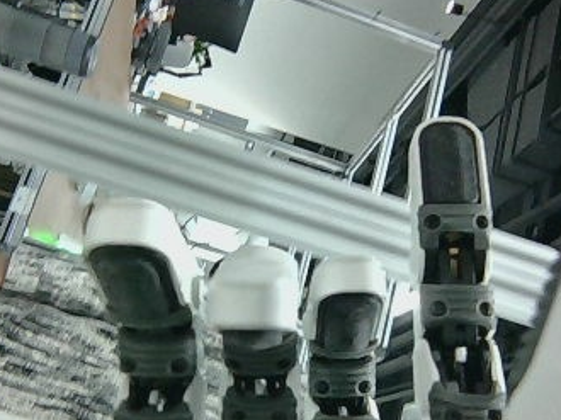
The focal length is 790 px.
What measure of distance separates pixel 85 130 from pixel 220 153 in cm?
10.4

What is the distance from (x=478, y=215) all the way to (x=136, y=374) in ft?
0.302

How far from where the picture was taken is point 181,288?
0.177m

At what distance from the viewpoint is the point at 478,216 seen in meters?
0.195

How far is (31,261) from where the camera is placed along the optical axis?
1359 mm

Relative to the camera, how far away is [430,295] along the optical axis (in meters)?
0.187

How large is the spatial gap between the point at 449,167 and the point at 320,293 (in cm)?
4.5

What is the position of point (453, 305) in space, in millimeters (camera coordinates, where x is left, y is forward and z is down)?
(-41, 185, 22)

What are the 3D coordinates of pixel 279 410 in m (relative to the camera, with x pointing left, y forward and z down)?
(0.000, 0.187, 0.048)

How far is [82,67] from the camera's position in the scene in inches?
49.02

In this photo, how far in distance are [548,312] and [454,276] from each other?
91 millimetres

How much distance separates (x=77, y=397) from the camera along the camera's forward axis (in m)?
1.297

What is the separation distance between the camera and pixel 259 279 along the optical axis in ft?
0.627

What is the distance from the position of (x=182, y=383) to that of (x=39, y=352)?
1193mm

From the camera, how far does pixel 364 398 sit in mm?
205

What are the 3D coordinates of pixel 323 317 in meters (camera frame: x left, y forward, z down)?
(-0.011, 0.202, 0.028)

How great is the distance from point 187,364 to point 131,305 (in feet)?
0.077

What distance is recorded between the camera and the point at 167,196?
610 millimetres
